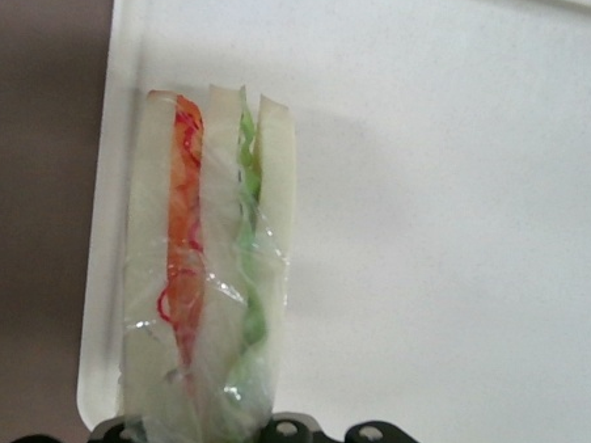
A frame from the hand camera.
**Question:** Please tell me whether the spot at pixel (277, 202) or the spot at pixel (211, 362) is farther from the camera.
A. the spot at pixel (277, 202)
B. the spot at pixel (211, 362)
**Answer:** A

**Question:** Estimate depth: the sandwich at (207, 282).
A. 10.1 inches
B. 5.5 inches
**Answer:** B

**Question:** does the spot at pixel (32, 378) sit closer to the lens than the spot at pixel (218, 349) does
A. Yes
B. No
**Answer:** B

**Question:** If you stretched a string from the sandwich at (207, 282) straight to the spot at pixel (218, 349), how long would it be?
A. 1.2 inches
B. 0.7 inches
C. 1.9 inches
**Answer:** B

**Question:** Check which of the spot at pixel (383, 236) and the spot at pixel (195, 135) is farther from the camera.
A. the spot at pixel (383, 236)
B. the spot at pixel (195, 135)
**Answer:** A

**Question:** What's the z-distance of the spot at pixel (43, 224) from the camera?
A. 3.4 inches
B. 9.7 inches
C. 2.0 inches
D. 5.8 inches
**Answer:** B

